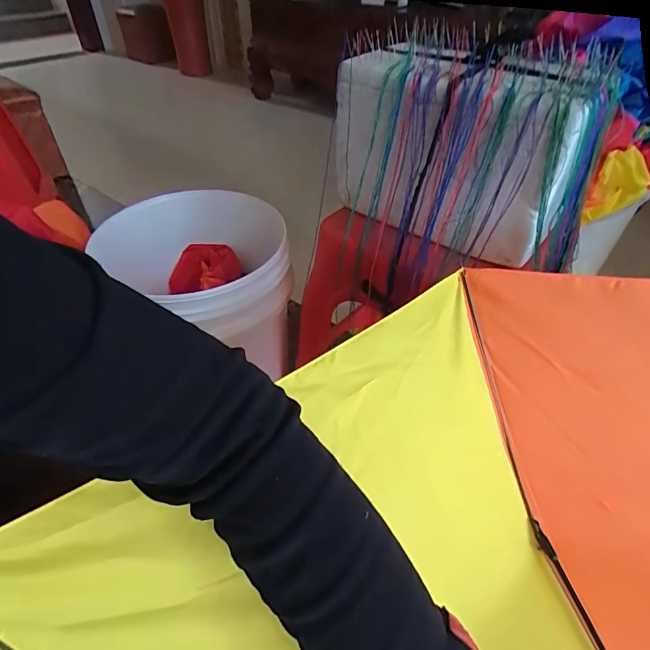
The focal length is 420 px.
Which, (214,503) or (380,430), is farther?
(380,430)

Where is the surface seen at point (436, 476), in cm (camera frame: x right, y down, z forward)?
(8.0, 10.9, 29.9)

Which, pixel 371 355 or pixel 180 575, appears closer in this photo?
pixel 180 575

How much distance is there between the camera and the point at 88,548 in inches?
8.60

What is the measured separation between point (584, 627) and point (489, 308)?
22.4cm

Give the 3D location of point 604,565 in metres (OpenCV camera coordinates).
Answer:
(0.192, 0.165, 0.285)

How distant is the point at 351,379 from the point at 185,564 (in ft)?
0.483

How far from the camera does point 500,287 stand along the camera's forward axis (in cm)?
32.3

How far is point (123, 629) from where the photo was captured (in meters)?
0.219

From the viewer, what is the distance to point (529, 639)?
0.883 ft

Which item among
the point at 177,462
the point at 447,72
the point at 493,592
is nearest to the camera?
the point at 177,462

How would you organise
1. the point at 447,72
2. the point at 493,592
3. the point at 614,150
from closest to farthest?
1. the point at 493,592
2. the point at 447,72
3. the point at 614,150

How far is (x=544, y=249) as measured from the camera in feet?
1.511

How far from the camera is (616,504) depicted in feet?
0.952

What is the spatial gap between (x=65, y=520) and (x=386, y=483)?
0.631ft

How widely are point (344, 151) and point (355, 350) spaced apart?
0.968ft

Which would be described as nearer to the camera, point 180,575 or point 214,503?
point 214,503

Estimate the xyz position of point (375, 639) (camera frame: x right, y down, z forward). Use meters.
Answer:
(0.020, 0.127, 0.168)

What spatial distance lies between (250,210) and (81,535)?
2.063ft

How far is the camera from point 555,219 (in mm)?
437

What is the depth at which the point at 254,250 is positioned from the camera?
858mm

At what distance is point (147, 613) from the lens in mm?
223

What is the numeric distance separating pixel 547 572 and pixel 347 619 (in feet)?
0.654
